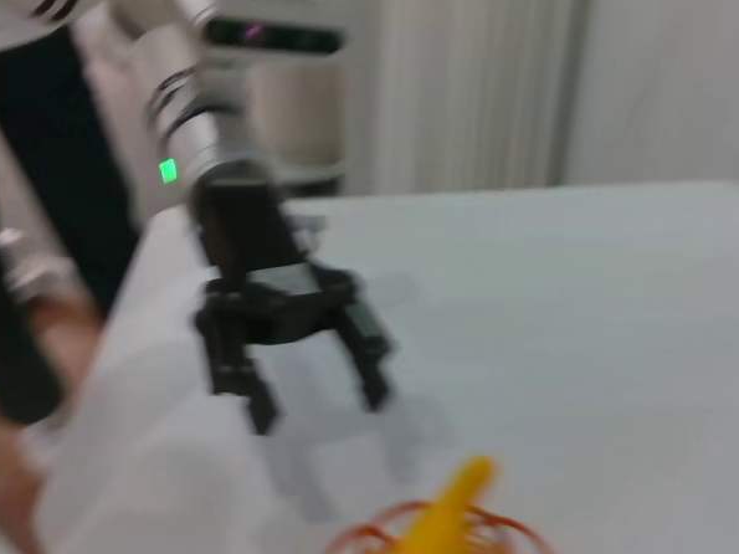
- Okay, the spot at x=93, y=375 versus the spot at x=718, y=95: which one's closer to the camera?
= spot at x=93, y=375
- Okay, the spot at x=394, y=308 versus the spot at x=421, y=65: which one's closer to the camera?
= spot at x=394, y=308
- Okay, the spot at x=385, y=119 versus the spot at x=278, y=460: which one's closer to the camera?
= spot at x=278, y=460
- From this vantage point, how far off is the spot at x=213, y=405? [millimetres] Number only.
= 489
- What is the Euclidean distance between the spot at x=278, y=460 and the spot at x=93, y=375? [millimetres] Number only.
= 160
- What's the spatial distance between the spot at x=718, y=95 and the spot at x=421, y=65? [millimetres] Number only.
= 753
